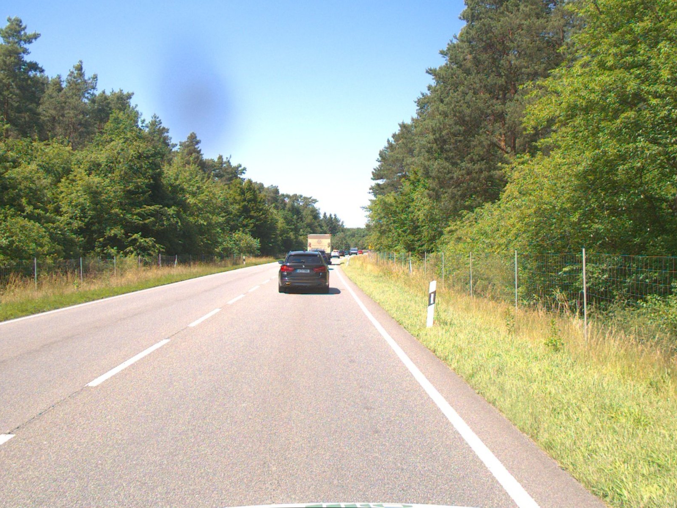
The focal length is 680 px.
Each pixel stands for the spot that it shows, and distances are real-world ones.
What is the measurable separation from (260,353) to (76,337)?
3669 millimetres

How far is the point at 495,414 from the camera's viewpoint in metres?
6.54

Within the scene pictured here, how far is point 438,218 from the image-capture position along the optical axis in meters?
50.5

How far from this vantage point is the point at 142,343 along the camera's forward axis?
36.3 ft

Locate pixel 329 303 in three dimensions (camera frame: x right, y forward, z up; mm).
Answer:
(-262, 20138, -1395)

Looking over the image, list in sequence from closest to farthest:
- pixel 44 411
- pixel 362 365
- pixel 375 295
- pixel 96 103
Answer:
pixel 44 411 → pixel 362 365 → pixel 375 295 → pixel 96 103

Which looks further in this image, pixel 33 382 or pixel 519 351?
pixel 519 351

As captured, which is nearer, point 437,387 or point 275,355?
point 437,387

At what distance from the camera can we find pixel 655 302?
15.8 metres

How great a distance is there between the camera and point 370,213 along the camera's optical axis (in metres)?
69.8

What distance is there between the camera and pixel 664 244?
631 inches

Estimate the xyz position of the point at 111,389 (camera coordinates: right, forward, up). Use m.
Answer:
(-2.50, 7.48, -1.42)

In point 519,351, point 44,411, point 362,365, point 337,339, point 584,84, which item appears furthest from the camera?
point 584,84

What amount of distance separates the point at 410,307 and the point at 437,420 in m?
11.2

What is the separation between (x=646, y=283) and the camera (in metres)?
16.8

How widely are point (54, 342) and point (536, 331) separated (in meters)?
8.16

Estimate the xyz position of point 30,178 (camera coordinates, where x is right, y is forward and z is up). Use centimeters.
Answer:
(-1644, 3609, 385)

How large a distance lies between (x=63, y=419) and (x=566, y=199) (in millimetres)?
17228

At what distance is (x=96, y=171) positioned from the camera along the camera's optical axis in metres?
53.2

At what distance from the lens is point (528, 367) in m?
8.60

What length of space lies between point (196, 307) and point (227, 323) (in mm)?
4056

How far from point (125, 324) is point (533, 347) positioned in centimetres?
822

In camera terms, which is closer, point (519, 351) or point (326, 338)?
point (519, 351)
